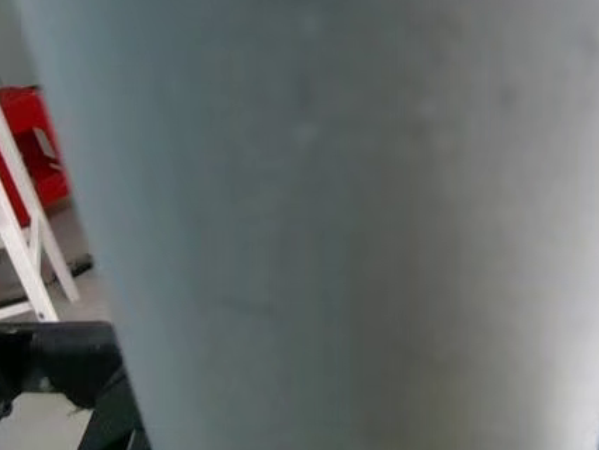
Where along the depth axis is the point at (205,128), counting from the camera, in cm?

4.8 centimetres

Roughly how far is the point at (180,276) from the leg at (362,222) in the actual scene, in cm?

1.8 centimetres

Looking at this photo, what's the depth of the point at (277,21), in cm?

4.5 centimetres

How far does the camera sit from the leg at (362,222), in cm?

5.0 centimetres

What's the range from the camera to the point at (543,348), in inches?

2.2 inches

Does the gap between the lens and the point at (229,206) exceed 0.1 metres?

no

